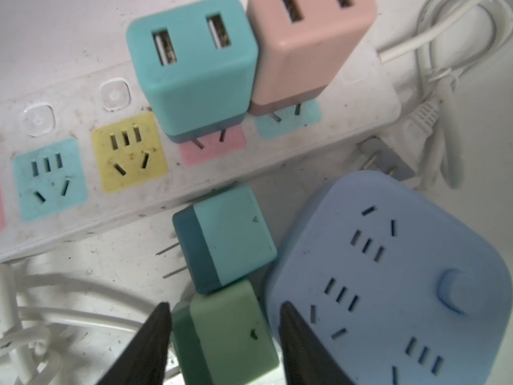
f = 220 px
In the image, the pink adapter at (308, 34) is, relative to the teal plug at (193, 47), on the right.
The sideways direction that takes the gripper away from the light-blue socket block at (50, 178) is right.
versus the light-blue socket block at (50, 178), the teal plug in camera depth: closer
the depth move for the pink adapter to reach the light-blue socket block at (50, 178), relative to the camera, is farther
